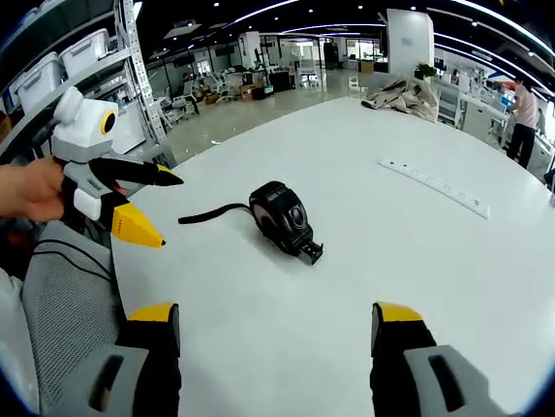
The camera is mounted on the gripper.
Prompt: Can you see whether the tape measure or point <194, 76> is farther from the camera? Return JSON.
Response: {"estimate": "point <194, 76>"}

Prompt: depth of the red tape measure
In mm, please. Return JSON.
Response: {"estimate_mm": null}

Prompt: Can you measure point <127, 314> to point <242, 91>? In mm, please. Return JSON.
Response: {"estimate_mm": 4805}

